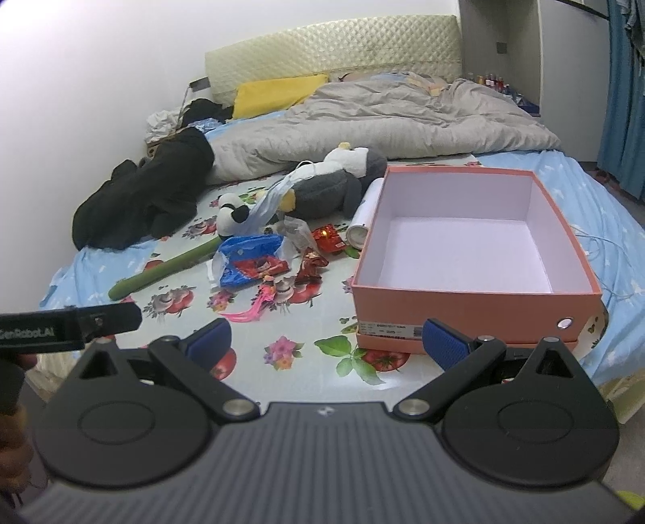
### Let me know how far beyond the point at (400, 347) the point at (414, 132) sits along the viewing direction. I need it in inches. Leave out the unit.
17.5

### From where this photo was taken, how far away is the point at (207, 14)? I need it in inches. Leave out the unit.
62.2

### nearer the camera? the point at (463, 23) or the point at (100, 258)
point at (100, 258)

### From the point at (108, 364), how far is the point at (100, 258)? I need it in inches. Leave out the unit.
36.4

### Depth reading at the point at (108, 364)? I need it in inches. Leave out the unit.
2.6

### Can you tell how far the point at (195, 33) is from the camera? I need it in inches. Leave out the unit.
65.5

